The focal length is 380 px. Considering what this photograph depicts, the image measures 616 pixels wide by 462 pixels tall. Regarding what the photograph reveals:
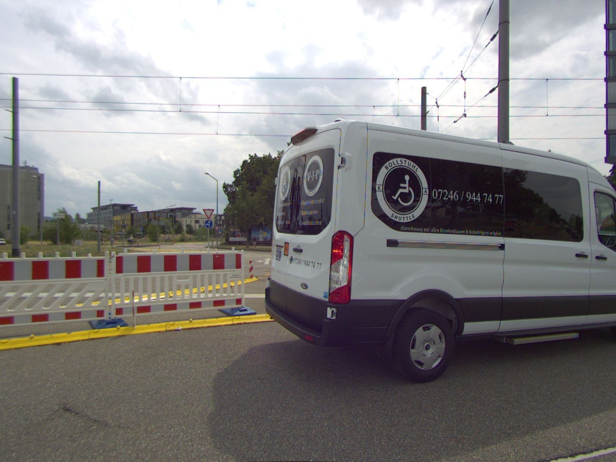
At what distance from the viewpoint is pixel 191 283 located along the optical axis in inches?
344

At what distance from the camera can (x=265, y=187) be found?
14.1ft

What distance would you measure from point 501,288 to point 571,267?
46.5 inches

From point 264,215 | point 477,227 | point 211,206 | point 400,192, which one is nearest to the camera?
point 400,192

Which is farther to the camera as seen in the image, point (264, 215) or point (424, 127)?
point (264, 215)

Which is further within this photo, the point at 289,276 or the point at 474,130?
the point at 474,130

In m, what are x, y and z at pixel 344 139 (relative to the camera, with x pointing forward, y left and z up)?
(3.37, -0.32, 0.78)

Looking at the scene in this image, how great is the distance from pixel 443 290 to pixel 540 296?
1.43 meters

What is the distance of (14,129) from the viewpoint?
1846 cm

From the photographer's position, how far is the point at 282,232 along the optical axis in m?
3.84

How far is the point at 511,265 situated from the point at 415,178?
5.08 ft

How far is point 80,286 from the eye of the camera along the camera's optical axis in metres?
8.33

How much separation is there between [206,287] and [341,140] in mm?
6203

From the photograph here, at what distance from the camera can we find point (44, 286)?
8.15 m

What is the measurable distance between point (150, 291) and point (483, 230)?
6.44 m

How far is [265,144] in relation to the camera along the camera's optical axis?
15.7 ft

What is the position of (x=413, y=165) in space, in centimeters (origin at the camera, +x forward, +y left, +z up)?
(363, -99, 59)

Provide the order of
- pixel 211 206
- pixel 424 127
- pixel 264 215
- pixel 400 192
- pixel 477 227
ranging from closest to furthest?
1. pixel 400 192
2. pixel 424 127
3. pixel 477 227
4. pixel 264 215
5. pixel 211 206

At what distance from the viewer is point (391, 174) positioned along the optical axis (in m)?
3.61

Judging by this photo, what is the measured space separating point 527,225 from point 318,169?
268cm

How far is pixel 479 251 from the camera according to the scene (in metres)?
4.02

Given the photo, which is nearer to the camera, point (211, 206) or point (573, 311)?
point (573, 311)

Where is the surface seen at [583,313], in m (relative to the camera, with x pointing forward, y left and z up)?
(4.84, -3.44, -0.99)
